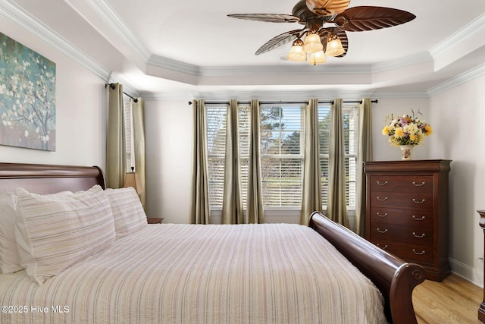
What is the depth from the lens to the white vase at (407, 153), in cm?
379.7
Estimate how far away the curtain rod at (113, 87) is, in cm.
355.5
